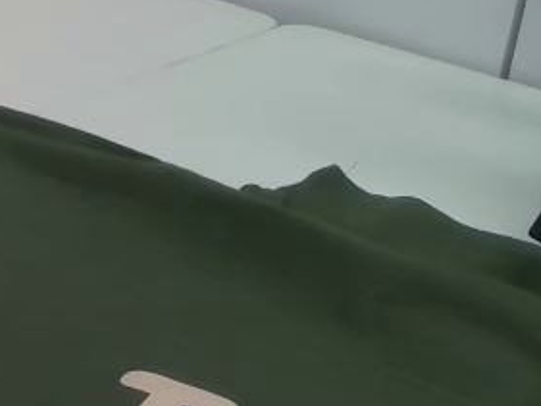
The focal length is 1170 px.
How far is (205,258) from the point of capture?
20.66 inches

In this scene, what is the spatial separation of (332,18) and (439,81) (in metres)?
0.121

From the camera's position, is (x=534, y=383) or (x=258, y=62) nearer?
(x=534, y=383)

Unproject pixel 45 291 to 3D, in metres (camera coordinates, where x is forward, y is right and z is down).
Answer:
(0.481, -0.091, 0.036)

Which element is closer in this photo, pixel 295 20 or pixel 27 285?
pixel 27 285

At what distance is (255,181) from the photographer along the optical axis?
0.618m

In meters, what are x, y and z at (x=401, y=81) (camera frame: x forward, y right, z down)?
(0.821, 0.092, -0.086)

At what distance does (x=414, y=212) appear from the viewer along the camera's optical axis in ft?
1.924

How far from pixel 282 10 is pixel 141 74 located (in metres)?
0.210

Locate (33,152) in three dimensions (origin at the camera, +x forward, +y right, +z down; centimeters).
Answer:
(59.6, -11.8, -2.5)

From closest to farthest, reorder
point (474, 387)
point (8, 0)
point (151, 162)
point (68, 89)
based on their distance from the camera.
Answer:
point (474, 387) → point (151, 162) → point (68, 89) → point (8, 0)

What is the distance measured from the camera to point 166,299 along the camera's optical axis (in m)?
0.488

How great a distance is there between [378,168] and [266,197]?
108 mm

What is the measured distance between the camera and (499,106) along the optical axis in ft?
2.615

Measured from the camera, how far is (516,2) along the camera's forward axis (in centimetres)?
83.8

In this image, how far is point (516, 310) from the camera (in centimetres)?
49.4

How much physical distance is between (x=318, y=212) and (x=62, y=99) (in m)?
0.197

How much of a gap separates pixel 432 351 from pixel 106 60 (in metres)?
0.372

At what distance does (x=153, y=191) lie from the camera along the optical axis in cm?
56.9

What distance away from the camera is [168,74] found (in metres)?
0.760

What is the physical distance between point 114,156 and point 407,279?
175 millimetres

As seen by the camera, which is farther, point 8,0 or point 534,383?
point 8,0

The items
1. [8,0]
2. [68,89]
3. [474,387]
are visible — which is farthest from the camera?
[8,0]
